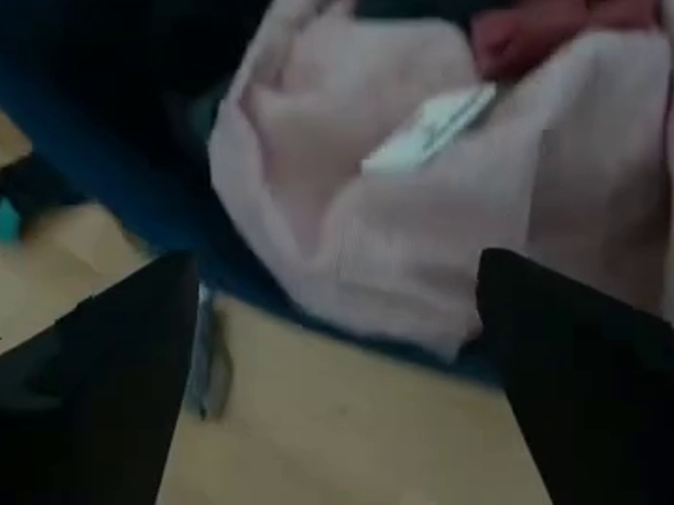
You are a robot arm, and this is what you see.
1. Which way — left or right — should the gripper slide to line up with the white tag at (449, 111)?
right
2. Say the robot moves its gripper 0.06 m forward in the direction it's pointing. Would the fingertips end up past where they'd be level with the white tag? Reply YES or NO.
NO
